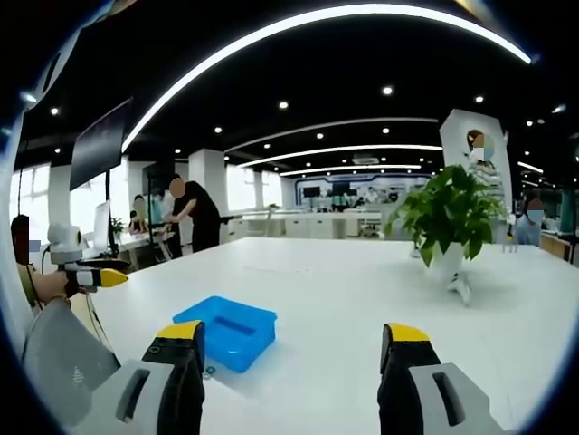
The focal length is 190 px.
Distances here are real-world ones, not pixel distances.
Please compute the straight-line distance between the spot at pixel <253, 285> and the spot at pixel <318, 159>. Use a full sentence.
Taking depth into account, the spot at pixel <253, 285> and the spot at pixel <318, 159> are 5.32 m apart.
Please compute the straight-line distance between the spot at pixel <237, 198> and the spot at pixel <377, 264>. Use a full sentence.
Taking depth into account, the spot at pixel <237, 198> and the spot at pixel <377, 264> are 4.96 m apart.
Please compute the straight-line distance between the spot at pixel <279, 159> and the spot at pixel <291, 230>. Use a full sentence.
Taking depth into account, the spot at pixel <279, 159> and the spot at pixel <291, 230> are 2.94 m apart.
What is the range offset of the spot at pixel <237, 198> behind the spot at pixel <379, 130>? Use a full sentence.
Relative to the camera, the spot at pixel <237, 198> is deeper than the spot at pixel <379, 130> by 1.62 m.
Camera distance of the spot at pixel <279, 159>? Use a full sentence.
In this image, the depth of the spot at pixel <279, 159> is roughly 5.10 m.
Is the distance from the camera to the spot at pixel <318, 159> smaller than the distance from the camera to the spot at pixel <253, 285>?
Nope.
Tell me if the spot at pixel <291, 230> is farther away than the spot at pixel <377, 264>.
Yep.
